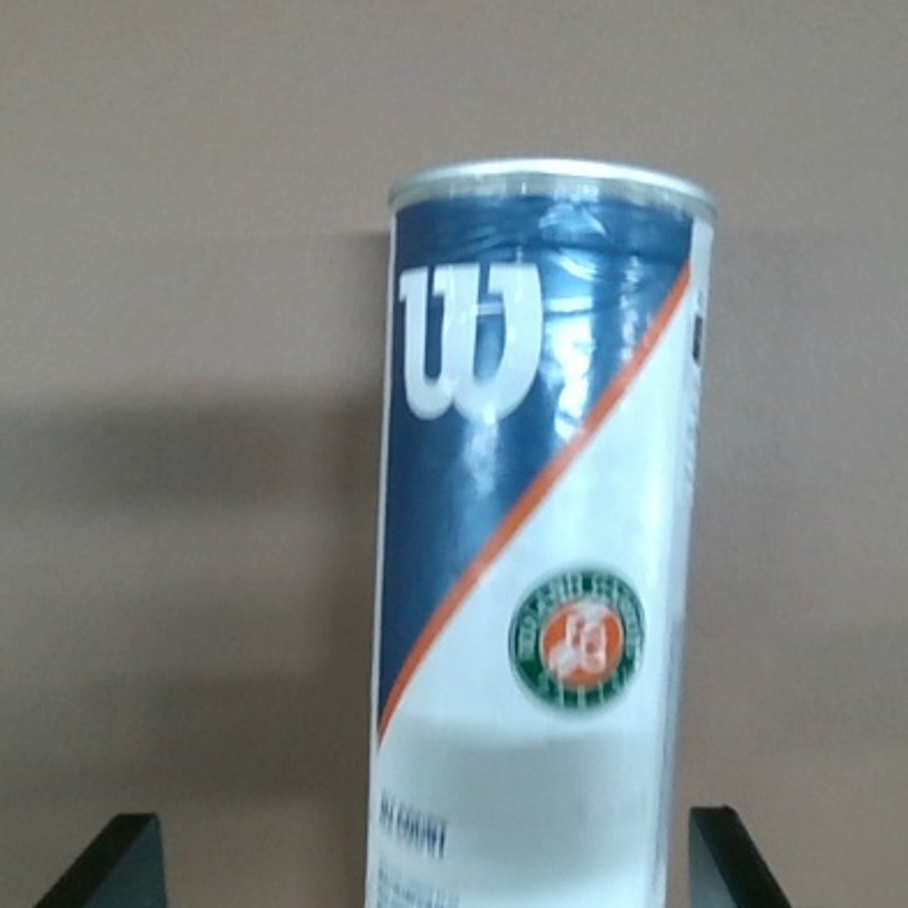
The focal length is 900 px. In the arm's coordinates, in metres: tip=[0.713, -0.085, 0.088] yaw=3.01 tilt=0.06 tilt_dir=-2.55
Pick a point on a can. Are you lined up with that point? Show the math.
Can: pixel (532, 613)
Going straight down, the gripper lands at: (428, 784)
Error right in the picture ≈ 0.021 m
Error up in the picture ≈ 0.035 m
Picture right, in the arm's axes = (cos(yaw), sin(yaw)) = (cos(3.01), sin(3.01)) = (-0.991, 0.131)
Picture up, in the arm's axes = (-sin(yaw), cos(yaw)) = (-0.131, -0.991)
Move = error right × picture right + error up × picture up = 0.021 × (-0.991, 0.131) + 0.035 × (-0.131, -0.991) = (-0.025, -0.032) m
New position = tip + move = (0.713, -0.085) + (-0.025, -0.032) = (0.688, -0.117) m
Distance to move = √((-0.025)² + (-0.032)²) = 0.041 m
Lined up (within 0.02 m)? 0.041 ≥ 0.02, so no
